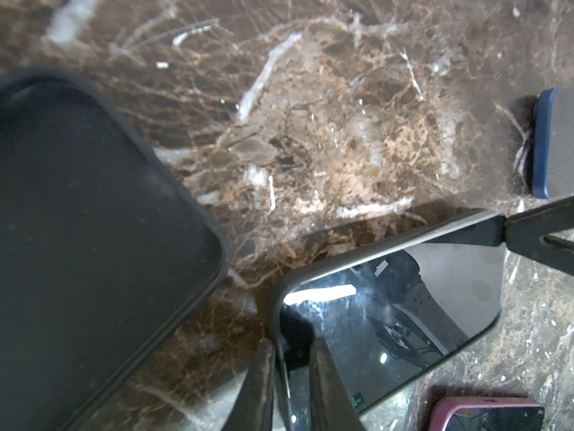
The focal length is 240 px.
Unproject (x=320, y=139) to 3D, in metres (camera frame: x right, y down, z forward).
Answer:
(0.014, -0.030, 0.103)

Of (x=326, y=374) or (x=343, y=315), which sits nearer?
(x=326, y=374)

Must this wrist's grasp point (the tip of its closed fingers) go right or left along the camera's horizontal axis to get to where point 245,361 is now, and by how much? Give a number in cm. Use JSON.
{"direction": "left", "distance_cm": 1.8}

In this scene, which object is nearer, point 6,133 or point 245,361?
point 6,133

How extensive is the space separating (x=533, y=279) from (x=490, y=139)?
119 mm

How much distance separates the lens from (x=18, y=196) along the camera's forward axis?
66 millimetres

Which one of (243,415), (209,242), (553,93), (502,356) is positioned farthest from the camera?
(502,356)

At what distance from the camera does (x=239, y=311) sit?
0.095 metres

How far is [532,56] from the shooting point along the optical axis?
0.162 meters

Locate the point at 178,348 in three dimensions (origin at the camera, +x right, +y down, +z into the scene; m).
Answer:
(-0.039, 0.045, 0.087)

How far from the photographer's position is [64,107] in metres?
0.068

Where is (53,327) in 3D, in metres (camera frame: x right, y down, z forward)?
(-0.068, 0.030, 0.071)

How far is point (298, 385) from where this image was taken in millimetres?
96

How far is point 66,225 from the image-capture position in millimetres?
70

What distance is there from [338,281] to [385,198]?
49 millimetres

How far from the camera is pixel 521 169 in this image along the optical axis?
16.8 cm

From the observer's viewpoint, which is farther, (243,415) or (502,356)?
(502,356)

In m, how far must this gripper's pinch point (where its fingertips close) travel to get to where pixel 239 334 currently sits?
0.021

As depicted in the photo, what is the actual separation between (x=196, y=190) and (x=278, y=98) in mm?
46

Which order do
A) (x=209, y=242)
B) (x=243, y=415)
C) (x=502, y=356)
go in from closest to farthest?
(x=243, y=415) < (x=209, y=242) < (x=502, y=356)

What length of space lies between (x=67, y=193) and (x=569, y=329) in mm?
379

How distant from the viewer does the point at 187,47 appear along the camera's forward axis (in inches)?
3.18

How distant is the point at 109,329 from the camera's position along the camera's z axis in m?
0.076

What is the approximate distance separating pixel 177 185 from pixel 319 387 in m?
0.072

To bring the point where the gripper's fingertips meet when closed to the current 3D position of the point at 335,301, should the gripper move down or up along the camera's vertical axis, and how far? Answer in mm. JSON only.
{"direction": "up", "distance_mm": 18}

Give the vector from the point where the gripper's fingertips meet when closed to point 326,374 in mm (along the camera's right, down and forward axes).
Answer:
(11, -5, -21)

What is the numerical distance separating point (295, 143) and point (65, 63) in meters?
0.074
